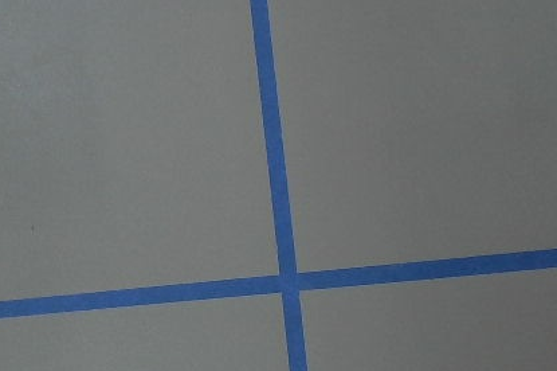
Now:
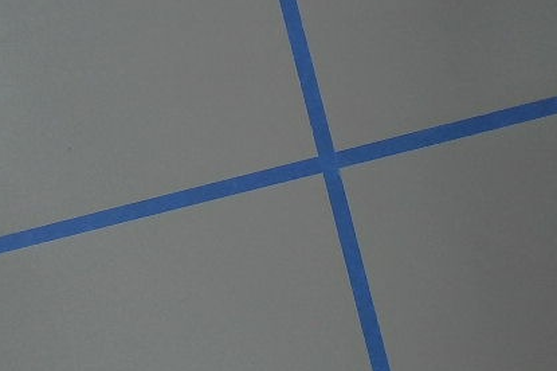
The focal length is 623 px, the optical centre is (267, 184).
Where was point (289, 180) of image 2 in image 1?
[246, 295]
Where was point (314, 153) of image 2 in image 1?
[276, 272]
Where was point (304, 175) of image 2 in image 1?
[262, 292]
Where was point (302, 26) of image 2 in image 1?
[281, 136]
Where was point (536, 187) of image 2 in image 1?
[505, 344]
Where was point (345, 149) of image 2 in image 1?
[307, 272]
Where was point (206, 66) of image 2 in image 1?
[178, 164]
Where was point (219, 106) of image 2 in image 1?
[186, 207]
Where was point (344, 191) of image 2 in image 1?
[301, 315]
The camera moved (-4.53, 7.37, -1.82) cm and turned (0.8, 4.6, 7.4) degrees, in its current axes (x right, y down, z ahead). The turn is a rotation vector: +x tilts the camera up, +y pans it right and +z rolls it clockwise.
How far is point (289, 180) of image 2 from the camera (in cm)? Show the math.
In image 1: (246, 295)
Lens distortion: small
Without the rotation = (246, 295) rotated by (-0.8, -4.6, -7.4) degrees = (211, 310)
Parallax in y = 310 − 180 = 130 px
Pixels from centre = 310 − 184 = 126 px
Depth = (focal length × move down − pixels from centre × move ahead) / parallax = (623 × 7.37 − 126 × (-1.82)) / 130 = (4591.51 − (-229.32)) / 130 = 4820.83 / 130 = 37.1 cm
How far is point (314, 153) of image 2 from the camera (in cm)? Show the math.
In image 1: (276, 272)
Lens distortion: small
Without the rotation = (276, 272) rotated by (-0.8, -4.6, -7.4) degrees = (238, 282)
Parallax in y = 282 − 153 = 129 px
Pixels from centre = 282 − 184 = 98 px
Depth = (focal length × move down − pixels from centre × move ahead) / parallax = (623 × 7.37 − 98 × (-1.82)) / 129 = (4591.51 − (-178.36)) / 129 = 4769.87 / 129 = 37.0 cm
